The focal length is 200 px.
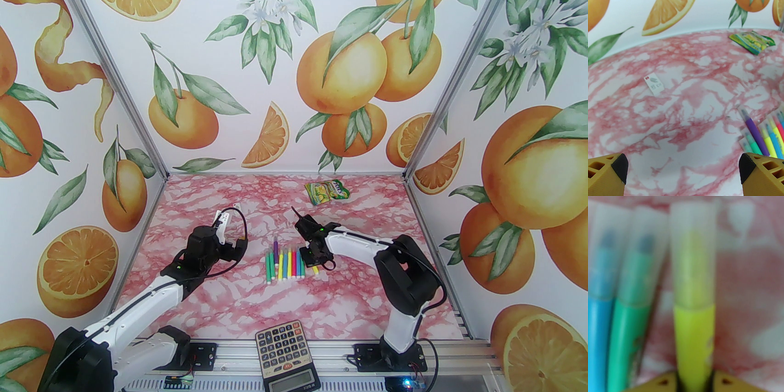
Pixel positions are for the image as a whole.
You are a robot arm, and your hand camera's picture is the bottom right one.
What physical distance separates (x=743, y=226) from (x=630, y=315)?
56 mm

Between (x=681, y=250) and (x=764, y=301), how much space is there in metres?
0.04

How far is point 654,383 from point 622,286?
0.04 meters

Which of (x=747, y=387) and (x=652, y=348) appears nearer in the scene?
(x=747, y=387)

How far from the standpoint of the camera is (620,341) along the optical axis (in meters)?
0.08

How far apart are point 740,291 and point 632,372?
0.06 meters

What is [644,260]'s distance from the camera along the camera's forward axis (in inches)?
2.98

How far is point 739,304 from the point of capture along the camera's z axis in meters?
0.09

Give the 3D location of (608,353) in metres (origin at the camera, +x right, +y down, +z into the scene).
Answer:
(-0.035, 0.027, 0.083)

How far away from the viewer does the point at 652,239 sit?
0.249 ft

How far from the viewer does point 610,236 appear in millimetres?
75

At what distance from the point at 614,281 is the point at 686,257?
30mm

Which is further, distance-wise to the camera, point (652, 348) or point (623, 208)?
point (652, 348)

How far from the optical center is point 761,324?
88 mm

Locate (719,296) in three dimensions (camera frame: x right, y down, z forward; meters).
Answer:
(0.014, 0.001, 0.084)

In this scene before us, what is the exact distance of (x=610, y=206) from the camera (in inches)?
2.88

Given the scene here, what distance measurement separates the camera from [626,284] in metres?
0.07

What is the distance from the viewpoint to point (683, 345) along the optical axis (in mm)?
74

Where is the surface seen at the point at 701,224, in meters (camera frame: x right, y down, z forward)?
(0.005, -0.022, 0.062)

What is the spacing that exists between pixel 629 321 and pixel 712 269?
0.123 feet
